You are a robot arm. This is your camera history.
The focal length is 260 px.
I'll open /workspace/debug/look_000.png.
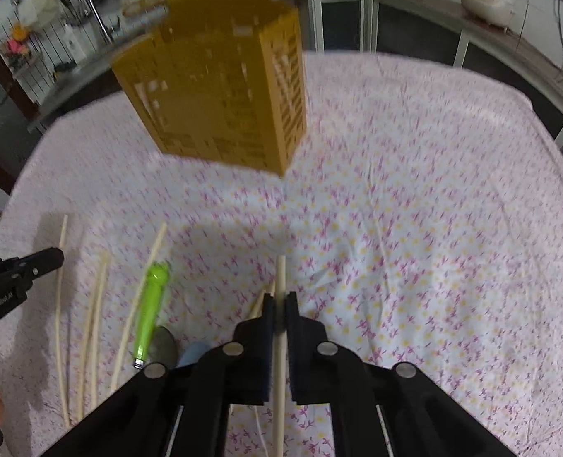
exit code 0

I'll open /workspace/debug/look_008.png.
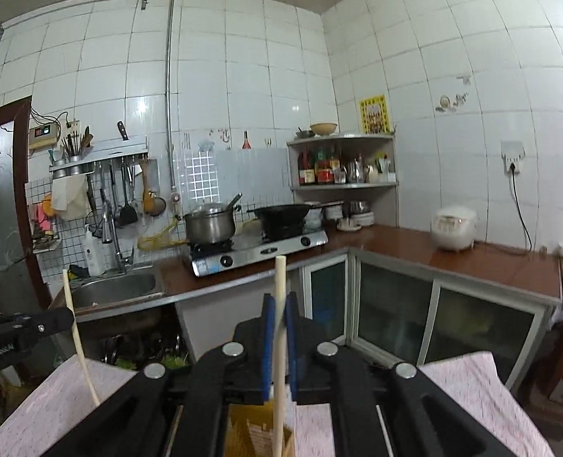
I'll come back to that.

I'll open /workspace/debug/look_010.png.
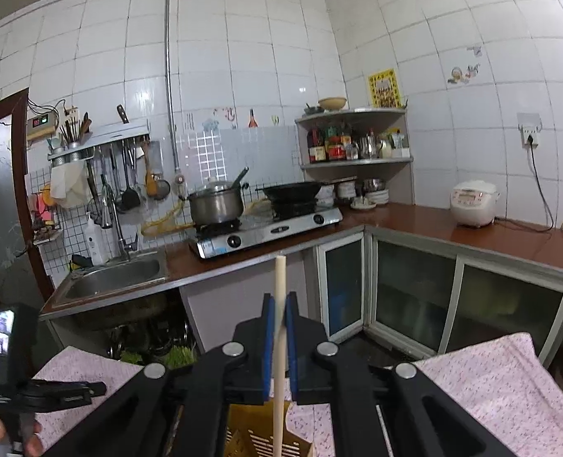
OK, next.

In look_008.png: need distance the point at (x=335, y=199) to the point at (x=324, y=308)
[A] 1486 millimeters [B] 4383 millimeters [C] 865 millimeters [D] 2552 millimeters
C
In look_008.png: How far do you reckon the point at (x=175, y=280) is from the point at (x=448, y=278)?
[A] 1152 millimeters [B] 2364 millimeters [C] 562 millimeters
A
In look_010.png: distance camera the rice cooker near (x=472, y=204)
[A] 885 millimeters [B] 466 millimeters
A
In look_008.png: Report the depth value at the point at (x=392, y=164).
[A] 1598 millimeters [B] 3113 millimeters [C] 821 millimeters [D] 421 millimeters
A
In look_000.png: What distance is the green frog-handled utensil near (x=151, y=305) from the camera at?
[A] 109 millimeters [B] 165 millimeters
B
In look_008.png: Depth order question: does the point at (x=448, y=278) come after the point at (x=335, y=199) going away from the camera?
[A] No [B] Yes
A
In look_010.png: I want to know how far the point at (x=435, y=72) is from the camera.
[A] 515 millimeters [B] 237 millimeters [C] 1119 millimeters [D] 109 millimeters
C
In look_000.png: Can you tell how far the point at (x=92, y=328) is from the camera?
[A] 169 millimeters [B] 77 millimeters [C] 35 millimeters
A
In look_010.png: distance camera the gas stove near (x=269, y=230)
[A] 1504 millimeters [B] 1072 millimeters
B
